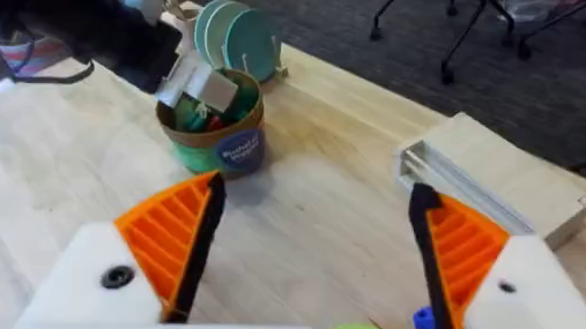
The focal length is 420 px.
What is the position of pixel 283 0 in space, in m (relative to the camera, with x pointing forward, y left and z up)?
(2.881, 0.061, 1.118)

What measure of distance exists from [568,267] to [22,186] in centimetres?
70.7

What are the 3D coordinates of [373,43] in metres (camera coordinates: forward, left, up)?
(2.373, -0.457, 0.686)

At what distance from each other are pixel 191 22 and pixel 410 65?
5.327ft

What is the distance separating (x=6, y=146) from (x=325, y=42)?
1988mm

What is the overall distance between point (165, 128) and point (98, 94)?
324mm

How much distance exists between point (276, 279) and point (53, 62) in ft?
2.477

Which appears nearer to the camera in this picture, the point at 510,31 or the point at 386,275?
the point at 386,275

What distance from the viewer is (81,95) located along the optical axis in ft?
2.524

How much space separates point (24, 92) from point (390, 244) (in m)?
0.718

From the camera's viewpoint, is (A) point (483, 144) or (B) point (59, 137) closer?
(A) point (483, 144)

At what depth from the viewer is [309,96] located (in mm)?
689

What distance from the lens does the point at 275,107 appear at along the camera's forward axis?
0.680 metres

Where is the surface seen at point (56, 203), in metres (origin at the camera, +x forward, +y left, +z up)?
(0.590, 0.324, -0.054)

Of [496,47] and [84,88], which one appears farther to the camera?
[496,47]

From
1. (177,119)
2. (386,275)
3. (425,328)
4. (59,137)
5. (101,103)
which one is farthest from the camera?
(101,103)

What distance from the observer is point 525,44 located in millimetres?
2128

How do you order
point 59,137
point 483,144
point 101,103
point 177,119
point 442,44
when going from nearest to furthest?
point 483,144, point 177,119, point 59,137, point 101,103, point 442,44

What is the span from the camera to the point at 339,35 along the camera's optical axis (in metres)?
2.478

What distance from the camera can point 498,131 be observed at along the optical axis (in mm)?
1791

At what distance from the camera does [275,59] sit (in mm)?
720

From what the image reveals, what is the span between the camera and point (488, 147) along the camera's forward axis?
491 mm

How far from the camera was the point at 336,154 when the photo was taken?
58.9 centimetres
